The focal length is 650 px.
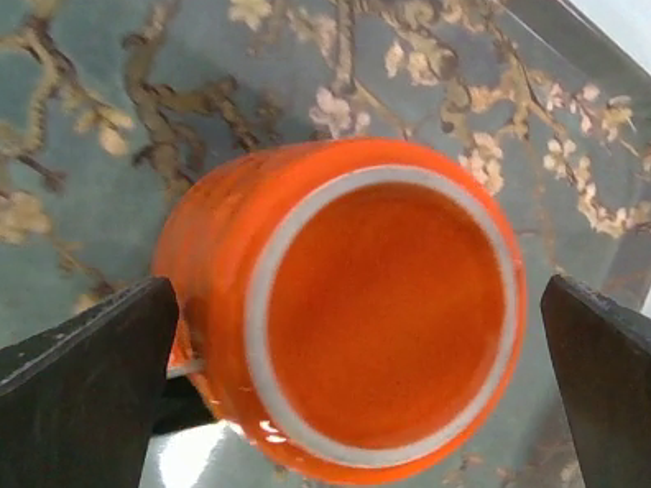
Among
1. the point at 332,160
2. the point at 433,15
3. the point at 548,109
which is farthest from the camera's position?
the point at 548,109

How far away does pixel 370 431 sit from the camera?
0.468 feet

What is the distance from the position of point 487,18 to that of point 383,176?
0.145 meters

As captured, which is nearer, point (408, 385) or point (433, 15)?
point (408, 385)

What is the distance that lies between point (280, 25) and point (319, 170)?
4.16 inches

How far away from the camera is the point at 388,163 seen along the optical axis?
0.143m

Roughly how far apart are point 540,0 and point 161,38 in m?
0.151

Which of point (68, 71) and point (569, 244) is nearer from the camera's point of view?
point (68, 71)

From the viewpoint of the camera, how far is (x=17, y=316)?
200 mm

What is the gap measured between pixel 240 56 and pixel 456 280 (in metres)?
0.115

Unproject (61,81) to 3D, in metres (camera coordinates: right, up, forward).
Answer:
(-0.081, 0.050, 0.200)

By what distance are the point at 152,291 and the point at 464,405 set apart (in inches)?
2.91

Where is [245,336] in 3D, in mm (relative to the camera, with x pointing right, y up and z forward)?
(-16, -18, 130)

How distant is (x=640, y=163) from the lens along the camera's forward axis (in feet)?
0.940

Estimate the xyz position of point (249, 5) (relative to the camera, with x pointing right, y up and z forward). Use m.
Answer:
(-0.026, 0.082, 0.219)

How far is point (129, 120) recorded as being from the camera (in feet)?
0.680

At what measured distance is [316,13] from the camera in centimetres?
22.7

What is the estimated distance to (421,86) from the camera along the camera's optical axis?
24.4 centimetres

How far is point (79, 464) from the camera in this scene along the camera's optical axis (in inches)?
4.11

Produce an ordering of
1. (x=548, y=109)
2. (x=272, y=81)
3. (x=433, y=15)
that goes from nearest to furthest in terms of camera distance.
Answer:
1. (x=272, y=81)
2. (x=433, y=15)
3. (x=548, y=109)

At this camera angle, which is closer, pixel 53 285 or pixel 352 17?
pixel 53 285

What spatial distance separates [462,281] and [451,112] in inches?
4.55

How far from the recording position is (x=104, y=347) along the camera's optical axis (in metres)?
0.113
